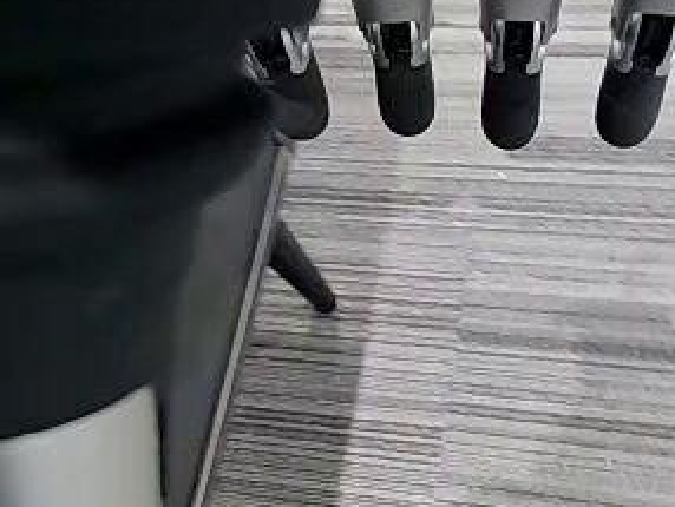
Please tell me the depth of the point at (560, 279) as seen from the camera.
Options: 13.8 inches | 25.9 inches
25.9 inches
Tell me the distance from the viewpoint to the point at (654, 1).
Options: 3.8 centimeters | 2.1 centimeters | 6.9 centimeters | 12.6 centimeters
12.6 centimeters
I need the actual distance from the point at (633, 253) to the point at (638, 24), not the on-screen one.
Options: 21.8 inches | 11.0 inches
21.8 inches
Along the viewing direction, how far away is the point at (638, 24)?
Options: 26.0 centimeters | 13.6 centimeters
13.6 centimeters
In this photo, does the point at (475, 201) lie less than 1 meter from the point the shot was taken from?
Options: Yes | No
Yes
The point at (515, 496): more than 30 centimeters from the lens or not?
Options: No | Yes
Yes
